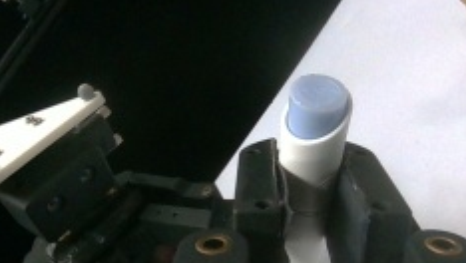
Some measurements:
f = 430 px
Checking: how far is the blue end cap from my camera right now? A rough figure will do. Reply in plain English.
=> Around 3 inches.
